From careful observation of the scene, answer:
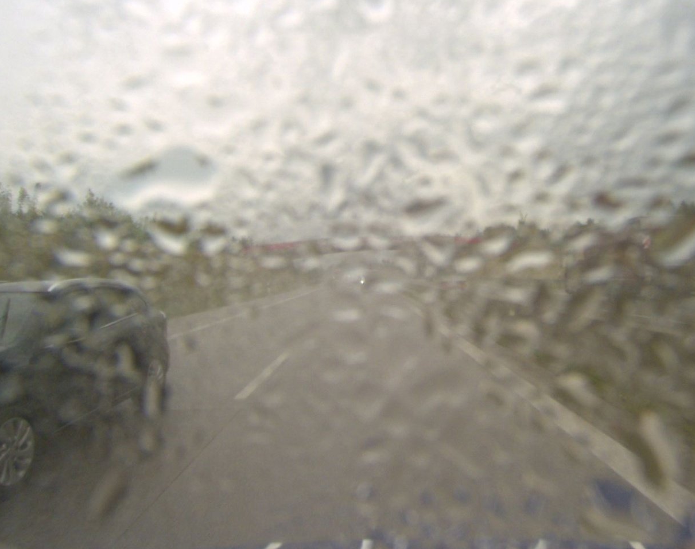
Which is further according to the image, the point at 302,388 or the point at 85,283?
the point at 85,283

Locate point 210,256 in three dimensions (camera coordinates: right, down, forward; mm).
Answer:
(-14806, -1949, 57860)

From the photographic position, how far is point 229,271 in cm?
5725

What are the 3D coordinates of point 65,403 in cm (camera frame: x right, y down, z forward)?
(-235, 108, 447)

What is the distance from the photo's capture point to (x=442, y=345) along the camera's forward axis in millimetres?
11422

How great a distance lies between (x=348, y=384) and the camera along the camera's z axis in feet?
25.6

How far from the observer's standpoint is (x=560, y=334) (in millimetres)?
8217

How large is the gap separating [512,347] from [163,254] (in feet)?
126

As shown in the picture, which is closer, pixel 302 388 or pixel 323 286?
pixel 323 286

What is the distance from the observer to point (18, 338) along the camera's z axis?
5688 mm

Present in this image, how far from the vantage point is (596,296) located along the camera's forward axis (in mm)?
22116

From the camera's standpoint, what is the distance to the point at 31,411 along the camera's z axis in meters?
4.06

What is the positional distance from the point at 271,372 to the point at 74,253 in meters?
24.9

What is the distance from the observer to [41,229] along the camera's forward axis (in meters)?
32.4

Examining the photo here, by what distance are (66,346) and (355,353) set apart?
6.79 metres

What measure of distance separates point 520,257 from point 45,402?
77.2 meters

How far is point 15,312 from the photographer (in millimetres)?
4928

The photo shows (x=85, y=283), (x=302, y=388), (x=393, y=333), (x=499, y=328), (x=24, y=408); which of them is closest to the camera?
(x=24, y=408)

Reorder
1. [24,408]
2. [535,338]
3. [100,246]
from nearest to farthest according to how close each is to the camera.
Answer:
[24,408], [535,338], [100,246]

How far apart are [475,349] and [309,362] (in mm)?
3441

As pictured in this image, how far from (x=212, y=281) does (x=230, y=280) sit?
6.41 m

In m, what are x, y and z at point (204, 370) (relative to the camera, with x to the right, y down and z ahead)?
(-2.46, 1.66, 9.13)

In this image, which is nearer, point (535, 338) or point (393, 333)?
point (535, 338)
